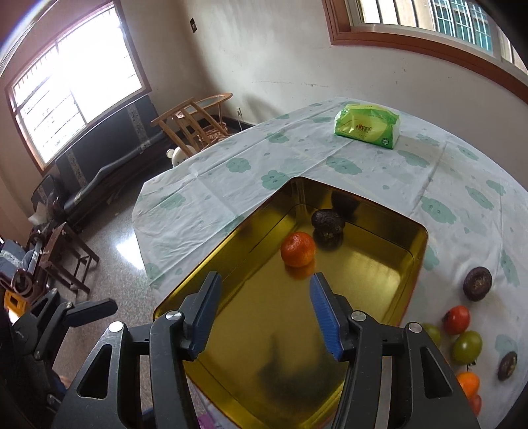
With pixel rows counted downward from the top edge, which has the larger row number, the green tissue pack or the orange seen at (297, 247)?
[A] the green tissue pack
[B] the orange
[B]
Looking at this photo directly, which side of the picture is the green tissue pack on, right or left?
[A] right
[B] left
[A]
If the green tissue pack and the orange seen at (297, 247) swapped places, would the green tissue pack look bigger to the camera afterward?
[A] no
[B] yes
[B]
